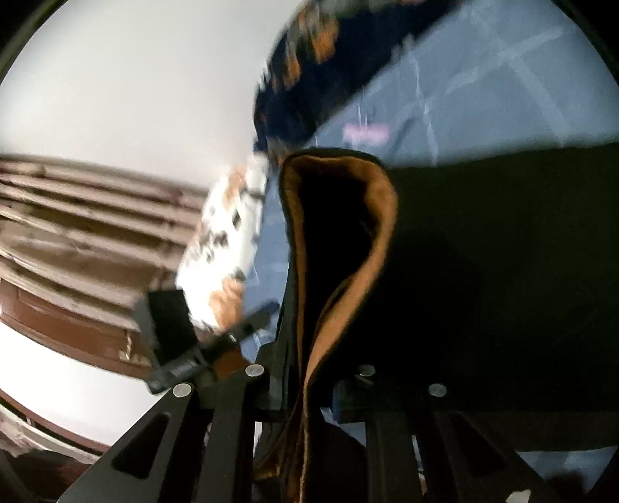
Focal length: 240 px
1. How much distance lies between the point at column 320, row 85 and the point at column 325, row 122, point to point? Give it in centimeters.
8.2
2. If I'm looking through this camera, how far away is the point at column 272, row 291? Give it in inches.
17.4
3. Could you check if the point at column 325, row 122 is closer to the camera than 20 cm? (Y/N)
N.
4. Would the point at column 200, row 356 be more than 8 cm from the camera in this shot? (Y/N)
Y.
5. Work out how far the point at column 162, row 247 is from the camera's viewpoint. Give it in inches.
35.7
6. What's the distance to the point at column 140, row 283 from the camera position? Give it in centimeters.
85.5
